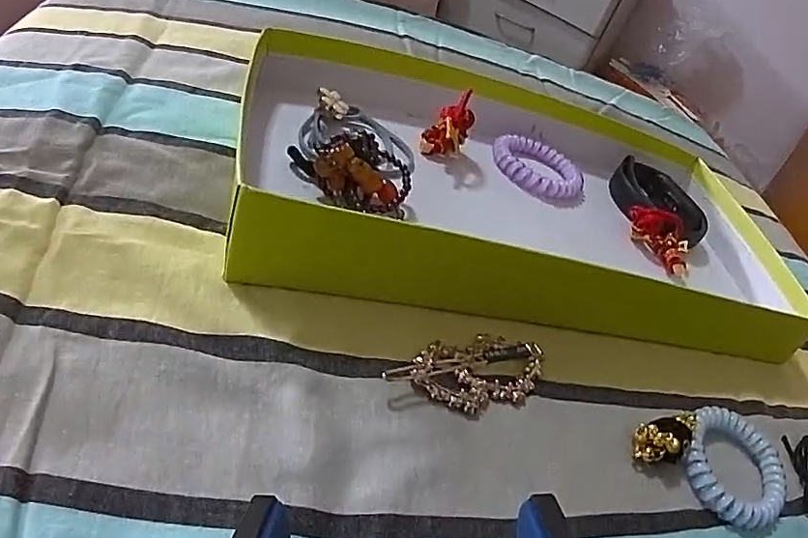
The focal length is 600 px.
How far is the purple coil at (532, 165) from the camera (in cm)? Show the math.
Real size ≈ 5.5 cm
Edges: (492, 142), (584, 196)
Apparent size = √((584 − 492)² + (196 − 142)²) = 107 px
Depth = focal length × real size / apparent size = 600 × 5.5 / 107 = 30.8 cm
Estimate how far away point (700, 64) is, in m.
1.433
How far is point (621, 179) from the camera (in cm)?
30.4
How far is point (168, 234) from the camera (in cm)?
18.0
